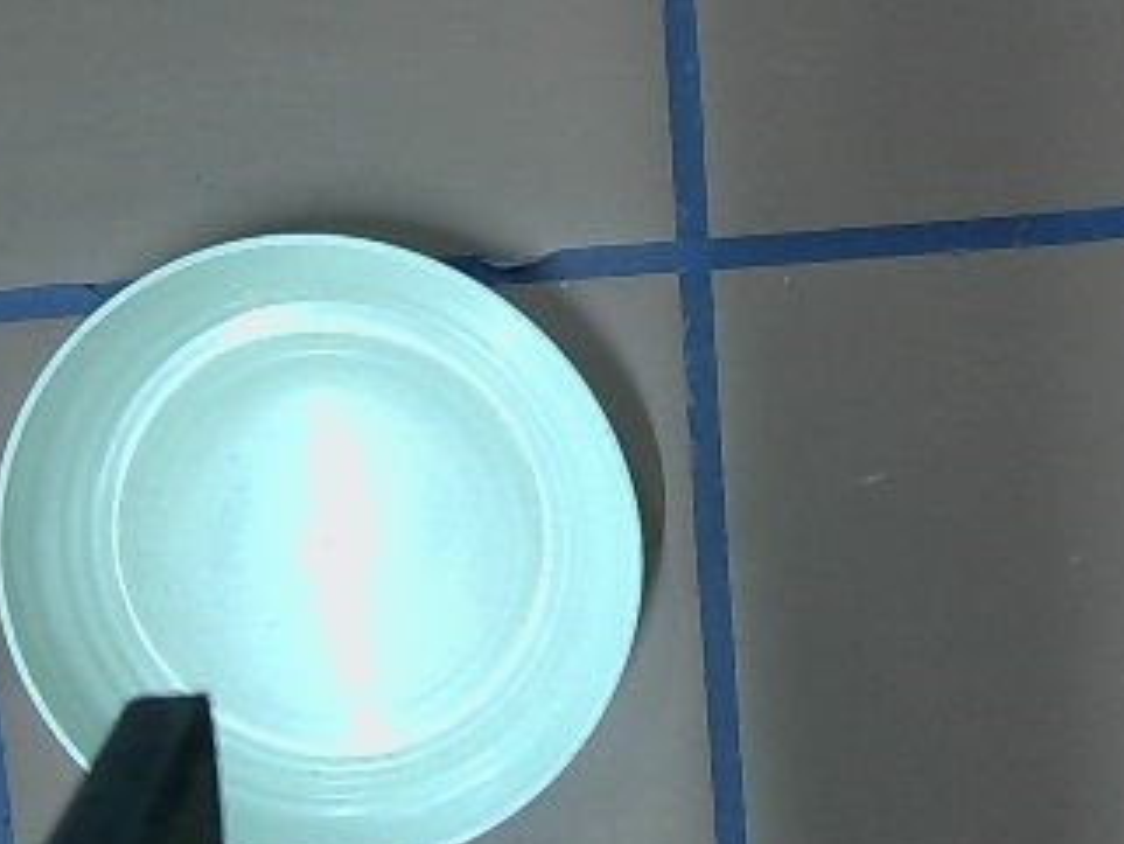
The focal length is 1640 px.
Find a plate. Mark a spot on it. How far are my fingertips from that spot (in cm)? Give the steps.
Where the fingertips would meet: at (706, 724), depth: about 15.9 cm
Plate: at (316, 541), depth: about 51.3 cm
Forward = object depth - fingertip depth = 51.3 - 15.9 = 35.4 cm
Right of the fingertips: about -9.6 cm
Down from the fingertips: about 2.8 cm
Total distance = sqrt(forward^2 + right^2 + down^2) = sqrt(35.4^2 + (-9.6)^2 + 2.8^2) = 36.8 cm
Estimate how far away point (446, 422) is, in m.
0.51
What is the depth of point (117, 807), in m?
0.12
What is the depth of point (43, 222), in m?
0.51
